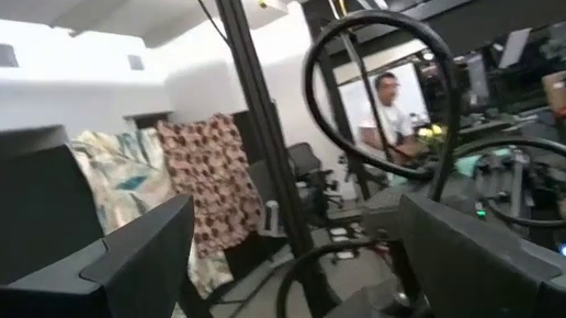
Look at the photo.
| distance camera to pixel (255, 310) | 3.187 m |
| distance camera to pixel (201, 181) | 3.648 m |
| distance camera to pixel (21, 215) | 2.051 m |
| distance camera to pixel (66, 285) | 0.056 m |
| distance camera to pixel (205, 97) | 4.498 m |
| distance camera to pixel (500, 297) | 0.068 m |
